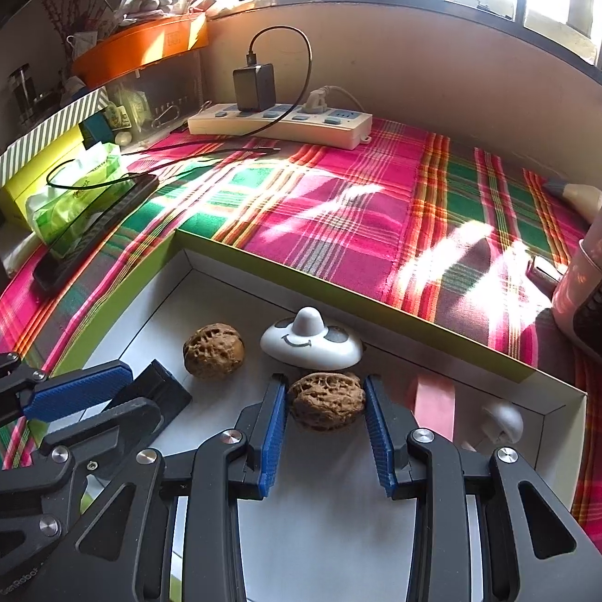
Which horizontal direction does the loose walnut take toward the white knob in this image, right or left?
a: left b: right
b: right
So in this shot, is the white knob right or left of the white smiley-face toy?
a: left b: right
b: right
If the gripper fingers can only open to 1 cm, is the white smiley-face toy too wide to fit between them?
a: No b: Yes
b: Yes
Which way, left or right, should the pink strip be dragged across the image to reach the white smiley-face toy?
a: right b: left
b: left
